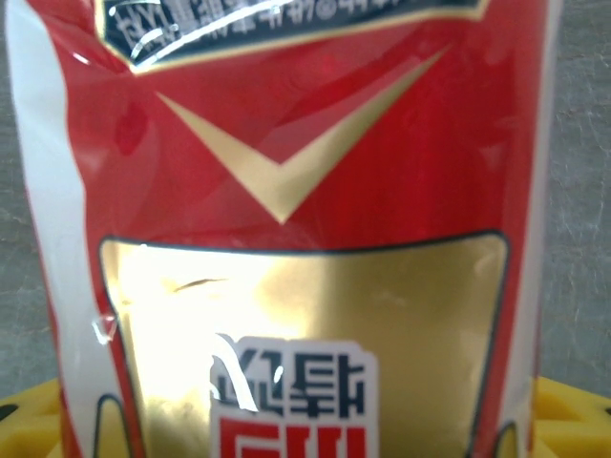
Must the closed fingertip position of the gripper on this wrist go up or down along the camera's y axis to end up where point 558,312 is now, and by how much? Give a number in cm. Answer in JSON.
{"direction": "down", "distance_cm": 3.4}

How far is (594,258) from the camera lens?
0.299 m

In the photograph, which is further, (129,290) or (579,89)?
(579,89)

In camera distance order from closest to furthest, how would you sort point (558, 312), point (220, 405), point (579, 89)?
point (220, 405) < point (558, 312) < point (579, 89)

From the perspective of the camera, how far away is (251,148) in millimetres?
46

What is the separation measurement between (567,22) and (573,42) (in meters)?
0.019

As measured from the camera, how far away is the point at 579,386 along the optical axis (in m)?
0.287

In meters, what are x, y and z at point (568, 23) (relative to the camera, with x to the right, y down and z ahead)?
(0.228, -0.178, 0.325)

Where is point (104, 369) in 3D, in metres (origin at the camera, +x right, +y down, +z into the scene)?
(-0.023, 0.017, 0.042)

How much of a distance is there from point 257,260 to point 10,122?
1.380ft

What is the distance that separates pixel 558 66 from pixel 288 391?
1.278 feet

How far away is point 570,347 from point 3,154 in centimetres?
51.6

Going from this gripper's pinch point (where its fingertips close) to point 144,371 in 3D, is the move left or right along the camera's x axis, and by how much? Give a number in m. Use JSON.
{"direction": "left", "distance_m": 0.019}

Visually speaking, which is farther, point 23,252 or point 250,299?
point 23,252

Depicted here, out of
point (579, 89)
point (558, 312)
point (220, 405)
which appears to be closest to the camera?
point (220, 405)

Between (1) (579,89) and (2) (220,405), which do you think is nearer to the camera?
(2) (220,405)

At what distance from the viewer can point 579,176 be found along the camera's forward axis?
12.12 inches

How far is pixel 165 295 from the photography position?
0.133 feet

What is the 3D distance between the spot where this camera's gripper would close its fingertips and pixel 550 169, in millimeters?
307

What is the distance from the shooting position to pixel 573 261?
0.982 ft

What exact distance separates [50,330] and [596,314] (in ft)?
1.480

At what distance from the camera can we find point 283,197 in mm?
44

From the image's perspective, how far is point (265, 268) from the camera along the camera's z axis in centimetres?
4.0

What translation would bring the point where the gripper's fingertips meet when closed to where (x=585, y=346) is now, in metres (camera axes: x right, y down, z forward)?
(0.217, 0.060, 0.197)

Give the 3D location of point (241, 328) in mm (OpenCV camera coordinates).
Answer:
(-7, 11, 39)

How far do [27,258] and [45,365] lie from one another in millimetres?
95

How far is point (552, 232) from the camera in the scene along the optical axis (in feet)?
0.995
